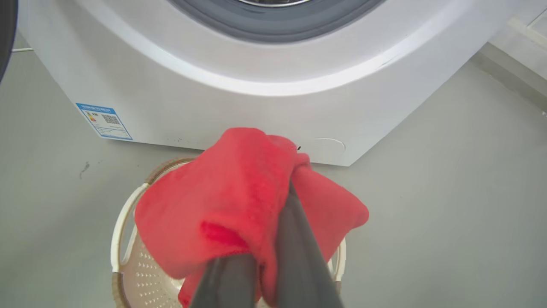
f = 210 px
1. I'm trying to tell which is farther from the camera, the spot at [370, 73] or the spot at [74, 242].
spot at [74, 242]
2. how far apart the spot at [131, 78] and the spot at [74, 242]
Give it in m. No need to be exact.
0.34
3. What depth would a depth sensor at the camera report for the spot at [194, 102] (m)? No need to be exact.
0.37
4. Relative to the camera, is the spot at [398, 257] nearer than the spot at [131, 78]?
no
5. Would the spot at [462, 279] be more than 0.23 metres from the camera in this shot?
yes
6. What's the range from the camera to the spot at [157, 92] (m)? No need to be exact.
0.35
